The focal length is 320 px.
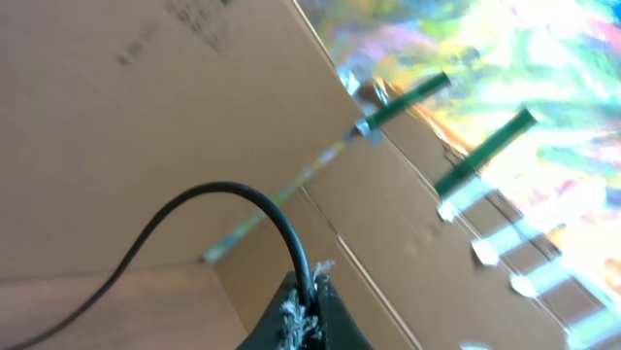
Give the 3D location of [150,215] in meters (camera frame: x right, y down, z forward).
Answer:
(-0.367, 0.091, 0.717)

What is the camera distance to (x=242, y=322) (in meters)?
1.044

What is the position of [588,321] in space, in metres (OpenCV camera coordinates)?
(0.638, 0.335, 0.719)

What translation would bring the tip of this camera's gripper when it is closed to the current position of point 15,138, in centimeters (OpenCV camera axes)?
(-39.6, -8.3, 32.3)

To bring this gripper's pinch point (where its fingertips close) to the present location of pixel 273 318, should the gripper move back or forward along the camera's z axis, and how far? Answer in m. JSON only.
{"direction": "back", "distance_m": 0.031}

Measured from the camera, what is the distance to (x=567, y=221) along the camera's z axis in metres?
0.770

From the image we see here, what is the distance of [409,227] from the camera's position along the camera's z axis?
90.4 centimetres

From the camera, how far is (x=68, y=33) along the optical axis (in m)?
0.366

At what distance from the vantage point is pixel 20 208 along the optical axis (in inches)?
19.85

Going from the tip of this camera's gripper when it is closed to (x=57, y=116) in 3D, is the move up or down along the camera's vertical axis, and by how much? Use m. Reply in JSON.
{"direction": "up", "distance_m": 0.115}

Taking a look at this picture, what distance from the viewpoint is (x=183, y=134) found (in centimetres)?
58.9

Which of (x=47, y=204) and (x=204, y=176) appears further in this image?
(x=204, y=176)

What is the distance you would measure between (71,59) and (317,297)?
1.531 ft

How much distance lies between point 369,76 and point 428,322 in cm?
75.0

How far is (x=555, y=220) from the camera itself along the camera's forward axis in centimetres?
78.0

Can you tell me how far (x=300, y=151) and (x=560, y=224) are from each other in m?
0.688

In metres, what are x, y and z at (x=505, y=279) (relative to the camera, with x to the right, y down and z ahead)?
(0.493, 0.264, 0.795)

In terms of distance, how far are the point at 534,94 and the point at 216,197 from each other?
2.954ft

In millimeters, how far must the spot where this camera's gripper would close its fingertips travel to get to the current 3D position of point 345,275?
895

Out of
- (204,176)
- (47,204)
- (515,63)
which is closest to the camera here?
(47,204)

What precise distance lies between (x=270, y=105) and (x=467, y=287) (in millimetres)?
682

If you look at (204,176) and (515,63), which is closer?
(204,176)

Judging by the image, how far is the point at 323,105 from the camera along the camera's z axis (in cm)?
77.9

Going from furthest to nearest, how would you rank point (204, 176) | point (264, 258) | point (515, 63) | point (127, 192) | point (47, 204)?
point (264, 258), point (515, 63), point (204, 176), point (127, 192), point (47, 204)

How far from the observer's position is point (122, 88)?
454 mm

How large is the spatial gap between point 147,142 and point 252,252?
62.2 cm
